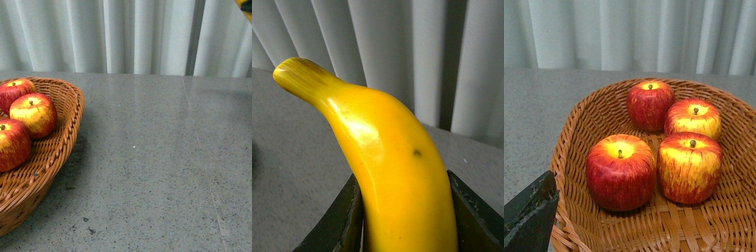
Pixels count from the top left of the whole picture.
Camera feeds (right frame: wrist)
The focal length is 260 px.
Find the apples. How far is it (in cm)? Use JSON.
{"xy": [689, 167], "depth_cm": 23.9}
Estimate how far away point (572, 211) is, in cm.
20.7
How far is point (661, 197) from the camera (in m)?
0.270
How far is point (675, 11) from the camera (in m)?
0.588
